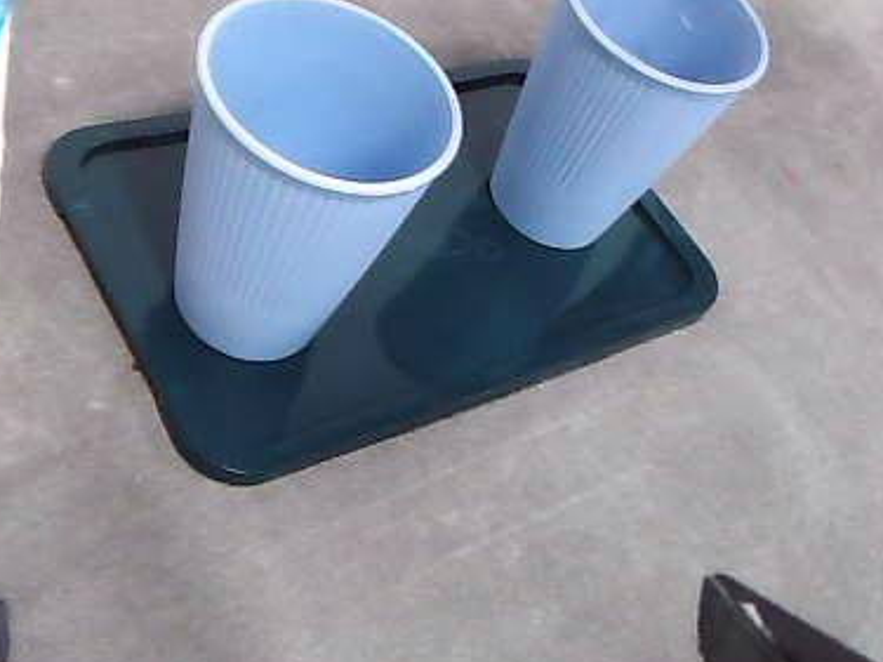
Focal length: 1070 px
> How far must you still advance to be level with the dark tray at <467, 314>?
309 mm
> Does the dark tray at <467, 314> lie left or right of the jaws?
Right
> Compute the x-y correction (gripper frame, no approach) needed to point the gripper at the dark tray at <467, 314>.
Right by 44 mm, down by 65 mm
